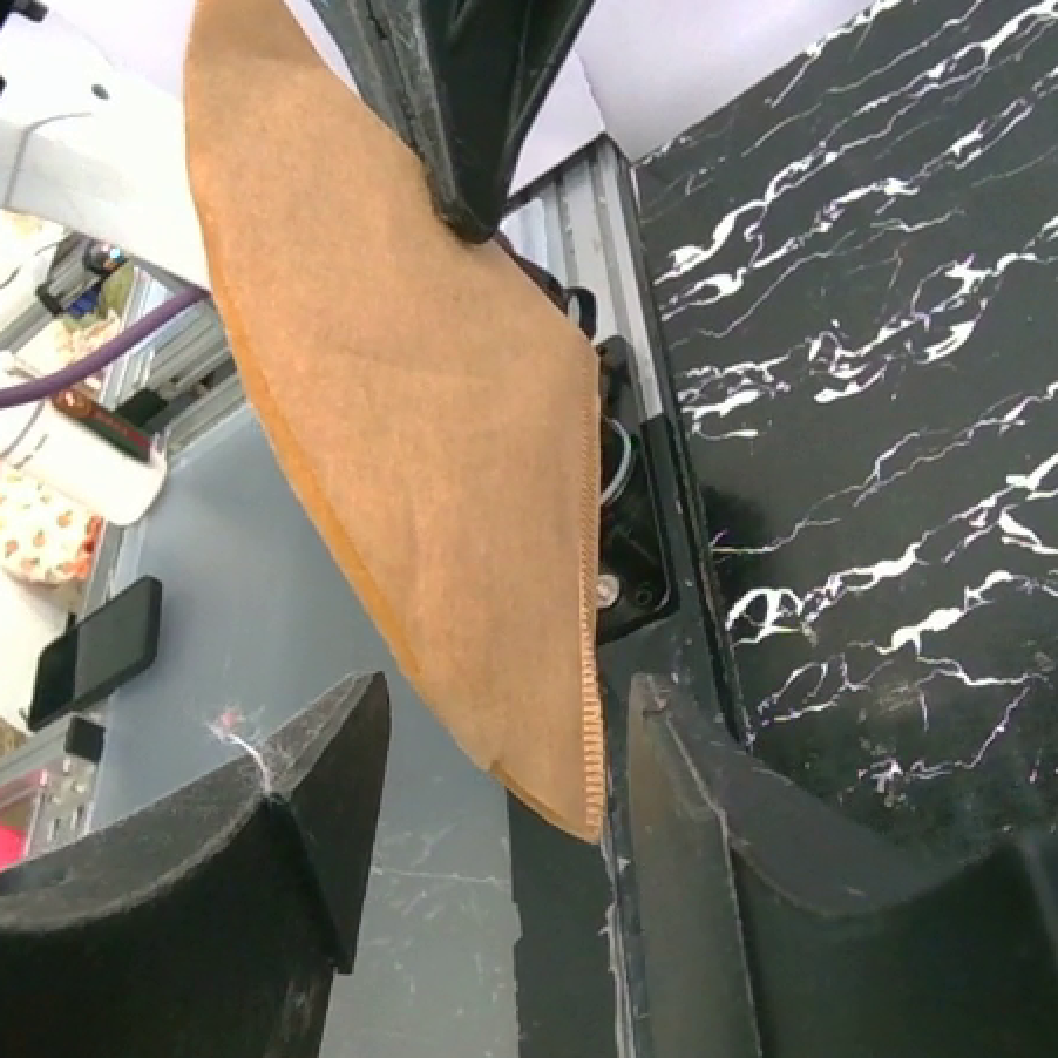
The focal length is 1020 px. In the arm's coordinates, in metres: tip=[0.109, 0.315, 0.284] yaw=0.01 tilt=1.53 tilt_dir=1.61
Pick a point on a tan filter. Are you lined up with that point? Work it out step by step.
Tan filter: pixel (416, 364)
Spot straight below the gripper: (1015, 1036)
Gap right in the picture: about -0.002 m
Gap up in the picture: about 0.053 m
Picture right, in the arm's axes = (cos(yaw), sin(yaw)) = (cos(0.01), sin(0.01)) = (1.000, 0.010)
Picture up, in the arm's axes = (-sin(yaw), cos(yaw)) = (-0.010, 1.000)
Move = gap right * picture right + gap up * picture up = -0.002 * (1.000, 0.010) + 0.053 * (-0.010, 1.000) = (-0.003, 0.053) m
Target = tip + move = (0.109, 0.315) + (-0.003, 0.053) = (0.106, 0.368) m
Length of the move = sqrt((-0.003)^2 + 0.053^2) = 0.053 m
Lined up (within 0.02 m)? 0.053 >= 0.02, so no
